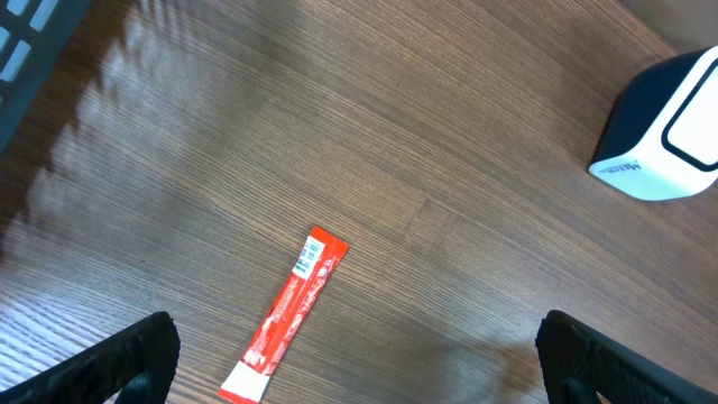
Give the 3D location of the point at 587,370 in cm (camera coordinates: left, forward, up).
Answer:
(-4.8, 7.6, -3.5)

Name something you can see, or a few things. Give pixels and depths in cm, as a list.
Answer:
- red sachet (290,314): 30.7 cm
- scanner (662,128): 30.7 cm

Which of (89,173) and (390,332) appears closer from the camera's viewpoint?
(89,173)

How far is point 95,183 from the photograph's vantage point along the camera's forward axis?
27.7 cm

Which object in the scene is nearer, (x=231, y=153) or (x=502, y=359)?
(x=231, y=153)

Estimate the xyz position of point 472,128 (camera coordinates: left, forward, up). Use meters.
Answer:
(-0.107, 0.345, 0.071)

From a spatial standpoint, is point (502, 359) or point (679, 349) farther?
point (679, 349)

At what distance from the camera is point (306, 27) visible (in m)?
0.31

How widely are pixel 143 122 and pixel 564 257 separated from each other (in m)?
0.41

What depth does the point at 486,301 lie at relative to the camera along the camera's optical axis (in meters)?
0.35

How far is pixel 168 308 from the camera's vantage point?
28.8 cm

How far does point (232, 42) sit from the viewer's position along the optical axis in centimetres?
29.8

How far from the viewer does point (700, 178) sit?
32.4cm

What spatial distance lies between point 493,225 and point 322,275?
0.17 metres

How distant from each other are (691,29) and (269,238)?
50.4 cm

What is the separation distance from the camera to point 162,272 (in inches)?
11.30

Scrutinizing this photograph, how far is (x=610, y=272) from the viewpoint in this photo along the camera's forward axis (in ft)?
1.25

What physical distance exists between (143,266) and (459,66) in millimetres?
324
